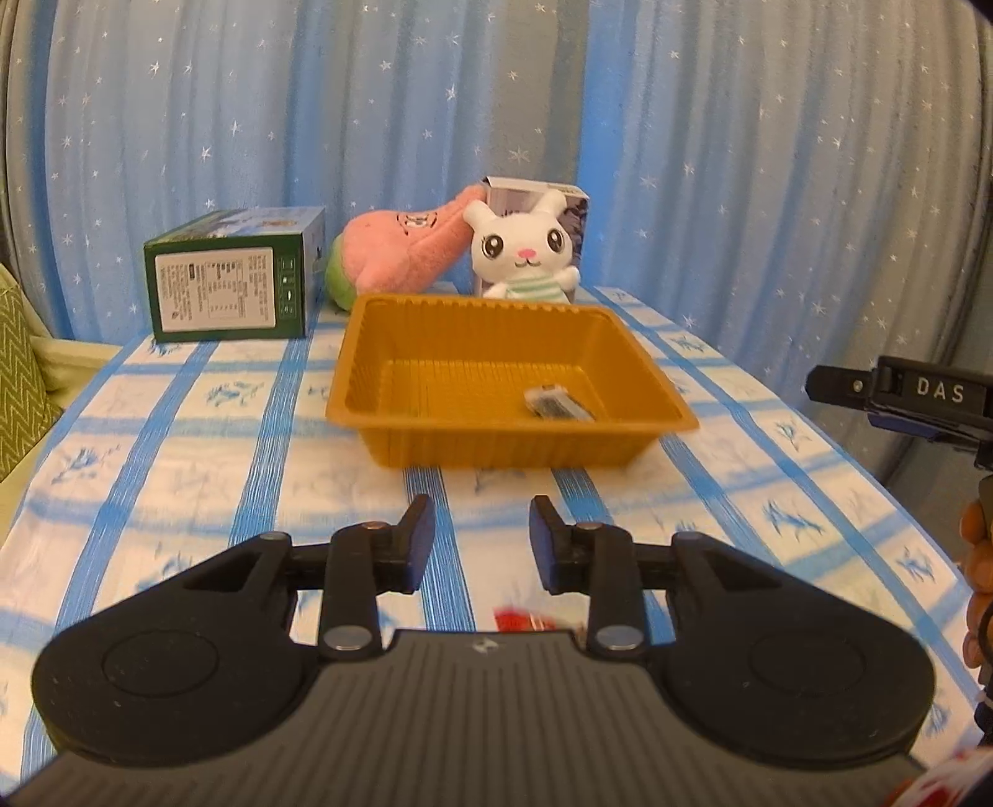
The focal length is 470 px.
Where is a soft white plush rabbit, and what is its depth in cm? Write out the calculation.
Pixel: (522, 253)
Edge pixels: (472, 259), (571, 242)
Span in the image = sqrt((571 - 472)^2 + (259 - 242)^2) = 100 px
Physical span: about 12.1 cm
Depth = focal length * physical span / span in the image = 470 * 12.1 / 100 = 56.9 cm
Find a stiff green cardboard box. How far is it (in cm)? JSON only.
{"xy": [233, 273], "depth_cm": 45.6}
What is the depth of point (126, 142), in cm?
68.3
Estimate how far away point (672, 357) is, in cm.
57.9
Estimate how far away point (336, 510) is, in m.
0.299
